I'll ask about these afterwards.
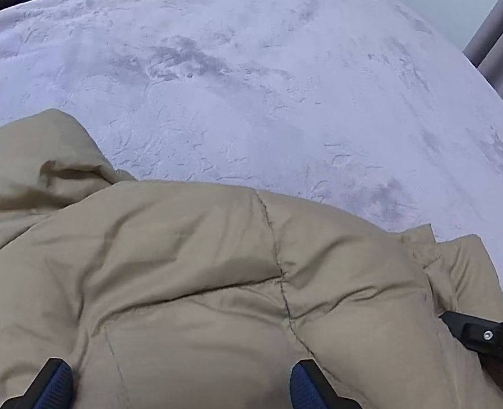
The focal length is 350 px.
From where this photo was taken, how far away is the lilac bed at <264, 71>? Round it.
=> About 35 cm
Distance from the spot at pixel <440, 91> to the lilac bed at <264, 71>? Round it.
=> About 29 cm
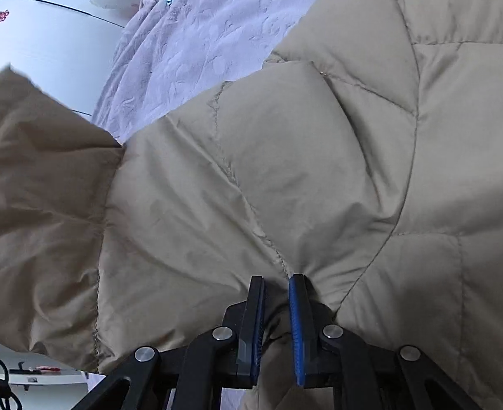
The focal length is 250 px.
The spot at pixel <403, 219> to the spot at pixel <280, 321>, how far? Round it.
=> About 6 cm
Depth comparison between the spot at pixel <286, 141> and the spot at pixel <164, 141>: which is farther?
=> The spot at pixel <164, 141>
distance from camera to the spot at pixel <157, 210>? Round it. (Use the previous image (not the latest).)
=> About 15 cm
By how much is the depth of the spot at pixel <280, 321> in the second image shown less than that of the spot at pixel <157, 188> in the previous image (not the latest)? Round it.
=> 6 cm
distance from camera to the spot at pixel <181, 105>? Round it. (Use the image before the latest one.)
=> About 30 cm
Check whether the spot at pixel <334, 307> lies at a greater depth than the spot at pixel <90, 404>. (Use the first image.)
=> Yes
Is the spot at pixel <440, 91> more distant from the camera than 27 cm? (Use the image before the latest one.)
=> Yes
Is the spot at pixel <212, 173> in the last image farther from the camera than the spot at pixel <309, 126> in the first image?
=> No
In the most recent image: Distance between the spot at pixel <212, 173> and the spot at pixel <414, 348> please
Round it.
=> About 11 cm
